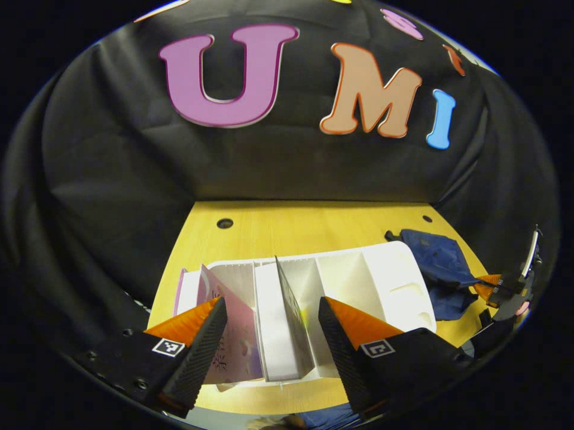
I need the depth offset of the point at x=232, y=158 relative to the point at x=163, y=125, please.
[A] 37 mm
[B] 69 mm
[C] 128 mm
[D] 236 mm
[C]
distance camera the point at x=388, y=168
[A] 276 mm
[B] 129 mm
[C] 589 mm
[C]
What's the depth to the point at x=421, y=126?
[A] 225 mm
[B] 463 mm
[B]
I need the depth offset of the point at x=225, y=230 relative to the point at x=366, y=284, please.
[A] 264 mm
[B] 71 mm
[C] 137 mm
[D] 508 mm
[A]
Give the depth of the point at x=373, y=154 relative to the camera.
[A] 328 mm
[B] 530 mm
[B]
